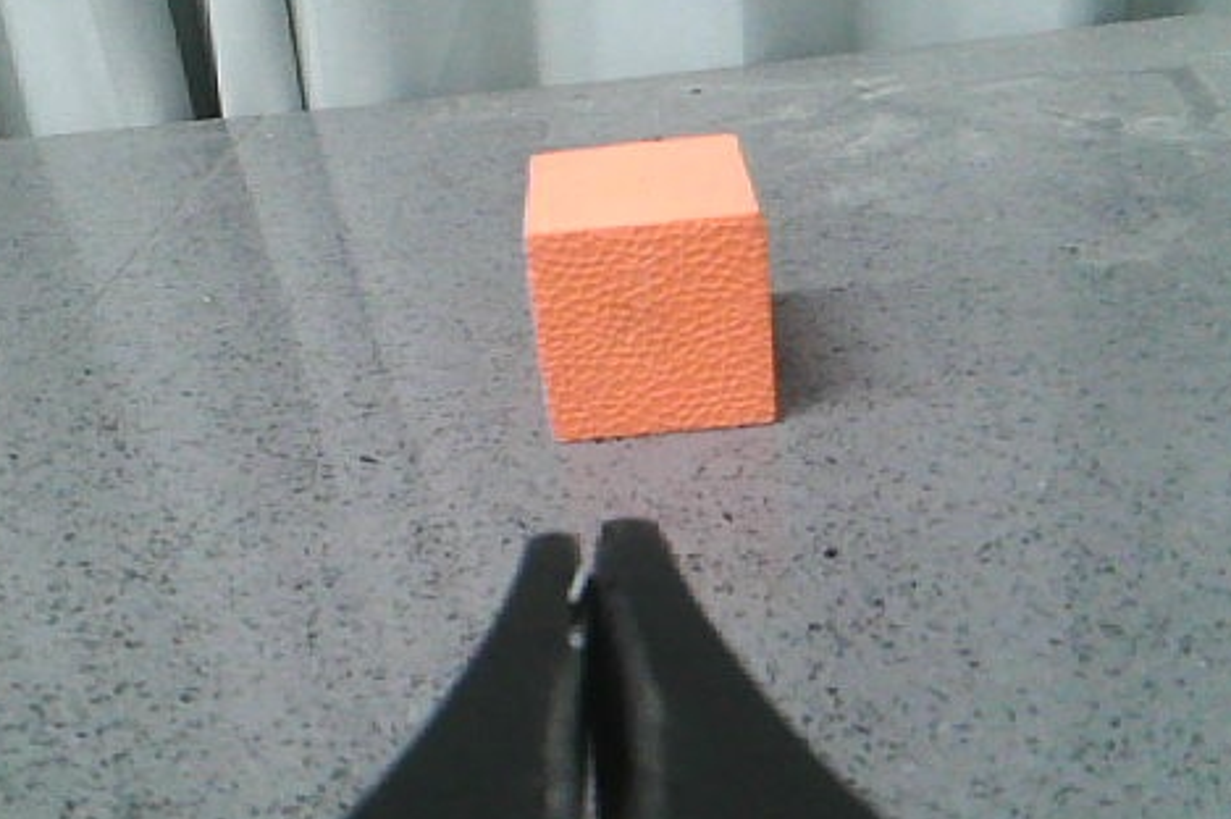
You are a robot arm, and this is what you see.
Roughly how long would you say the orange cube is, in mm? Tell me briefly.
Around 83 mm long.
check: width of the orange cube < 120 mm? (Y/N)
Y
